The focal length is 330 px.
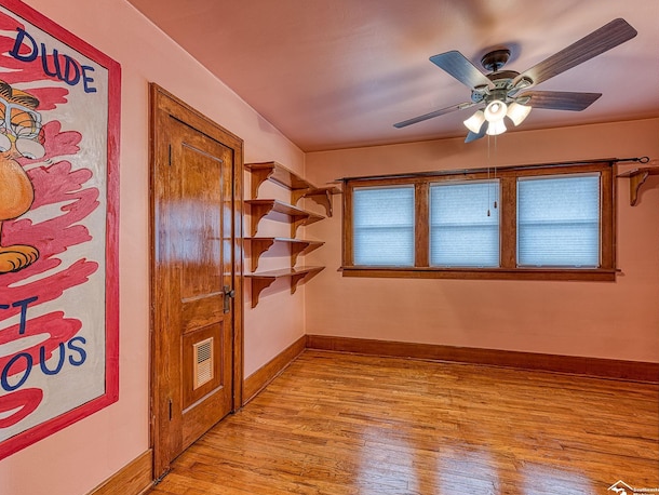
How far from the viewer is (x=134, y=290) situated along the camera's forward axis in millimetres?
1782

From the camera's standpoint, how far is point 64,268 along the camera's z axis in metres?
1.42

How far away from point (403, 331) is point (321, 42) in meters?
3.16

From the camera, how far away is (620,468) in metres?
2.02

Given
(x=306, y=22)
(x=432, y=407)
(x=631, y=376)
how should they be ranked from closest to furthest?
(x=306, y=22) < (x=432, y=407) < (x=631, y=376)

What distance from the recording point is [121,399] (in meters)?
1.71

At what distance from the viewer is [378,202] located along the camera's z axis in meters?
4.16

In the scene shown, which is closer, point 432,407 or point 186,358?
point 186,358

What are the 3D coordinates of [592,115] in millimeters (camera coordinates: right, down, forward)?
(2545, -1279, 3241)

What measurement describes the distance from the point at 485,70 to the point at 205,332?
2.74 m

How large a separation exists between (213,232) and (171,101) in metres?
0.91

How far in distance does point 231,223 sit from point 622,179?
12.7 feet

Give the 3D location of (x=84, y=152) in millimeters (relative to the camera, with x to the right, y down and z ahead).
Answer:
(-1119, -431, 1505)

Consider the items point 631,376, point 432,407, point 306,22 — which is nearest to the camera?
point 306,22

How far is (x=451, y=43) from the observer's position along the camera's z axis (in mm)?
2097

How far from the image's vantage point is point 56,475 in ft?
4.58

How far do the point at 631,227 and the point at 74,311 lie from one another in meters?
4.65

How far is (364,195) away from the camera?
13.8 ft

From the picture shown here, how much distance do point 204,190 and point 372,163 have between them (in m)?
2.38

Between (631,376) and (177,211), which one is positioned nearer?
(177,211)

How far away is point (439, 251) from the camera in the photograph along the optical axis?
3939 millimetres

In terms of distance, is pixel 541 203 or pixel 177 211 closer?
pixel 177 211

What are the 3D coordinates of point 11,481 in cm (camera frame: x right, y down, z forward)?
(-121, 89, 124)
